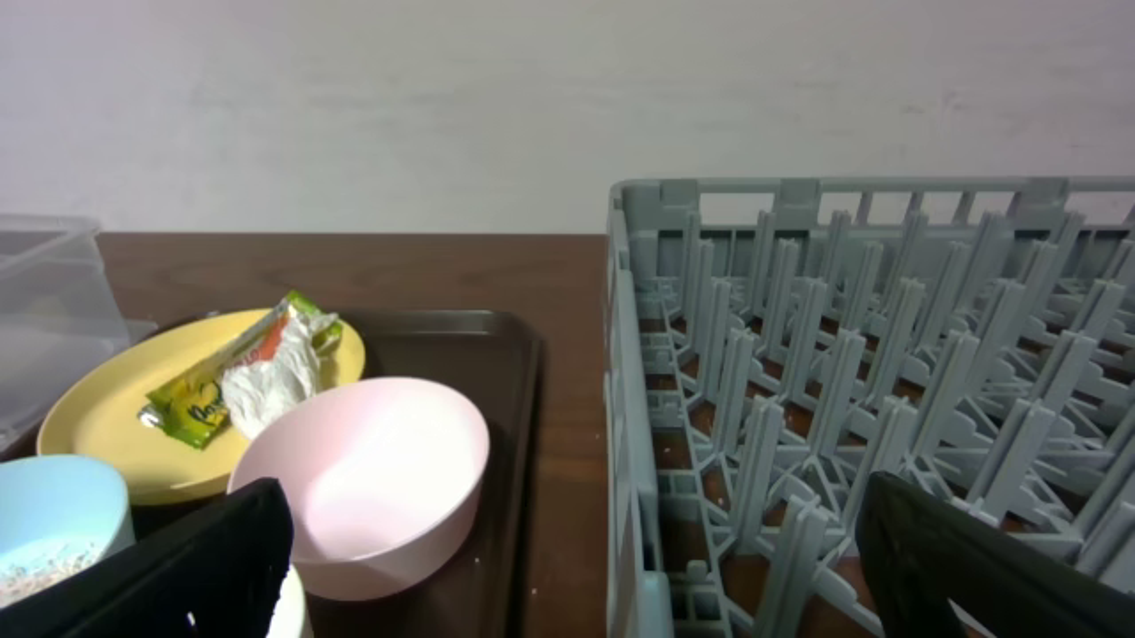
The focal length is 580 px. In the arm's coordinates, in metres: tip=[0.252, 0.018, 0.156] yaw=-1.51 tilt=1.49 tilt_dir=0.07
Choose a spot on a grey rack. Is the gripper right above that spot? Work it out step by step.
Grey rack: at (841, 348)
Spot straight below the gripper: below the image
Error right in the image ≈ 0.130 m
Error up in the image ≈ 0.170 m
Image right, in the arm's axes = (cos(yaw), sin(yaw)) = (cos(-1.51), sin(-1.51)) = (0.061, -0.998)
Image up, in the arm's axes = (-sin(yaw), cos(yaw)) = (0.998, 0.061)
Move = error right × image right + error up × image up = 0.130 × (0.061, -0.998) + 0.170 × (0.998, 0.061) = (0.178, -0.119) m
Goal = tip + move = (0.252, 0.018) + (0.178, -0.119) = (0.430, -0.101) m
Distance to move = √(0.178² + (-0.119)²) = 0.214 m
Lined up (within 0.02 m)? 0.214 ≥ 0.02, so no
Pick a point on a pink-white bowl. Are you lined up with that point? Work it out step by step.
Pink-white bowl: at (376, 452)
Spot straight below the gripper: below the image
Error right in the image ≈ -0.110 m
Error up in the image ≈ 0.172 m
Image right, in the arm's axes = (cos(yaw), sin(yaw)) = (cos(-1.51), sin(-1.51)) = (0.061, -0.998)
Image up, in the arm's axes = (-sin(yaw), cos(yaw)) = (0.998, 0.061)
Move = error right × image right + error up × image up = -0.110 × (0.061, -0.998) + 0.172 × (0.998, 0.061) = (0.165, 0.120) m
Goal = tip + move = (0.252, 0.018) + (0.165, 0.120) = (0.417, 0.138) m
Distance to move = √(0.165² + 0.120²) = 0.204 m
Lined up (within 0.02 m)? 0.204 ≥ 0.02, so no
